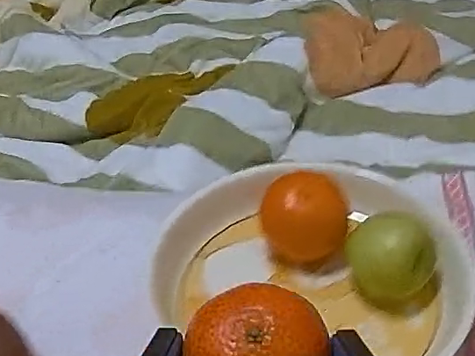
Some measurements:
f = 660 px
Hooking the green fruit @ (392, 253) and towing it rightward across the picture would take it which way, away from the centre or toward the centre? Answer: away from the centre
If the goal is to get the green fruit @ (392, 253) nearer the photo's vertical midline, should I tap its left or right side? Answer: right
